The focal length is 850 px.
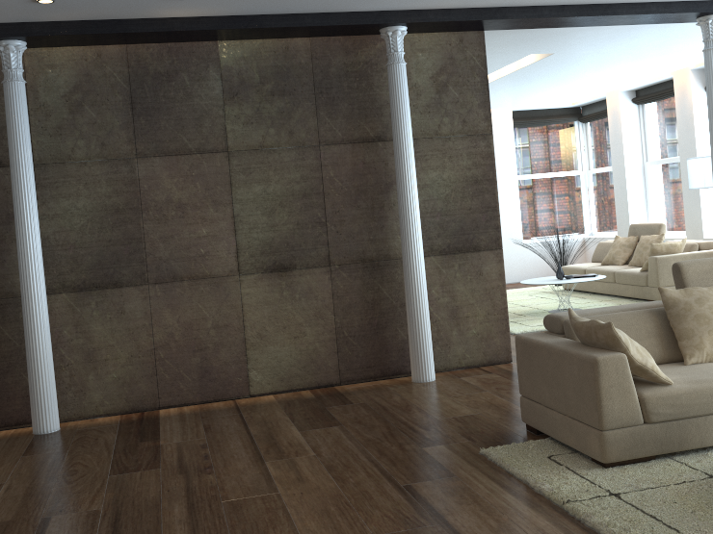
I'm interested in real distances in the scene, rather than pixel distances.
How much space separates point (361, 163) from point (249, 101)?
1059 mm

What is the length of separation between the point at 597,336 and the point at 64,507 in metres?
2.93

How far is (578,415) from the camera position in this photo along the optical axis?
14.9 ft

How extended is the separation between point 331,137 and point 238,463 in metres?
3.01

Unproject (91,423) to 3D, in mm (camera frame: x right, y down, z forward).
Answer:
(-2013, 1188, 6532)

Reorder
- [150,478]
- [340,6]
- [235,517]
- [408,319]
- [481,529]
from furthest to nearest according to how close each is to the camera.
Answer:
1. [408,319]
2. [340,6]
3. [150,478]
4. [235,517]
5. [481,529]

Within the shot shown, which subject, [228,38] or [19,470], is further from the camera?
[228,38]

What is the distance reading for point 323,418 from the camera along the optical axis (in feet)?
19.9

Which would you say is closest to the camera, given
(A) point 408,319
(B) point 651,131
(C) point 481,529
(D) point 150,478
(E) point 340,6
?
(C) point 481,529

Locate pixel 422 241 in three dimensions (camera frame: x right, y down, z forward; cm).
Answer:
(56, -21, 727)

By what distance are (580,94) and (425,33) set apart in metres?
6.90

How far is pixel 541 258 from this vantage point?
585 inches

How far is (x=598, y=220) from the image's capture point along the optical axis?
15.1 m

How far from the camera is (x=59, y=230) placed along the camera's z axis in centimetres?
659

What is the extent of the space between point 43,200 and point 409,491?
151 inches

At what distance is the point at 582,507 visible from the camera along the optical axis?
3.84 meters

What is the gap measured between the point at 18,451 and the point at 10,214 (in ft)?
5.96

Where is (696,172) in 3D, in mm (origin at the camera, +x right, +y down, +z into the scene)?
(3887, -1082, 9753)

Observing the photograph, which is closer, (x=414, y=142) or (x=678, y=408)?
(x=678, y=408)

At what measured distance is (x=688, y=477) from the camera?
4.10 metres

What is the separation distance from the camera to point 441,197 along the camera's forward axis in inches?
287

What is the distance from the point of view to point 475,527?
377cm

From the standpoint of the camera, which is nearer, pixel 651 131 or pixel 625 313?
pixel 625 313
